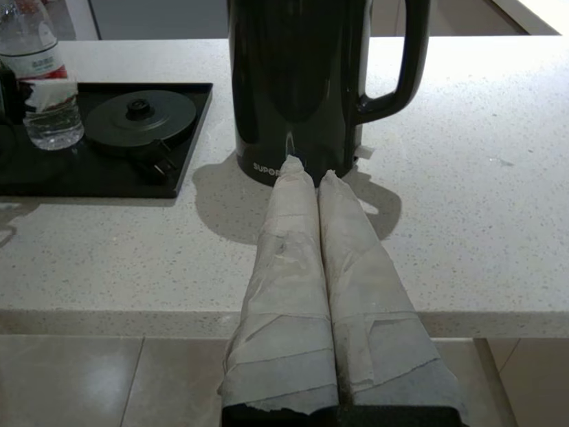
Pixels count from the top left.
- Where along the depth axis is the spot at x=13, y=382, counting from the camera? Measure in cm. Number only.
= 118.0
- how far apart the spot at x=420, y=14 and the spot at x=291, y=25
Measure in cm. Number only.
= 10.2
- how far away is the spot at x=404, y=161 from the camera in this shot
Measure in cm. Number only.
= 49.9
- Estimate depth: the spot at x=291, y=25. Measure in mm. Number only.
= 362
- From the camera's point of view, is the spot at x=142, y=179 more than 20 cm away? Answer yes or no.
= Yes.
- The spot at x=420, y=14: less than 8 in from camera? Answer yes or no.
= No.
